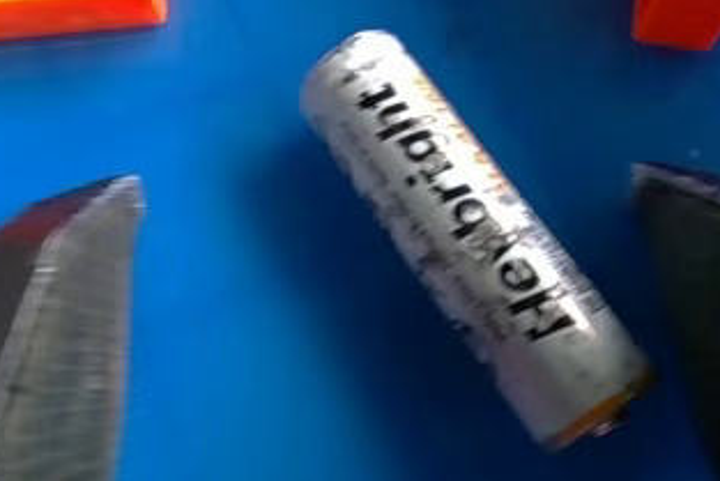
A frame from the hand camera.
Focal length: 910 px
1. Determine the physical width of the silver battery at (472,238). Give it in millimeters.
13mm
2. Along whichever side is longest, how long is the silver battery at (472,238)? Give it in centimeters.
4.8cm
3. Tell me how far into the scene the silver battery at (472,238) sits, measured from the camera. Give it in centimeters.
9.3cm
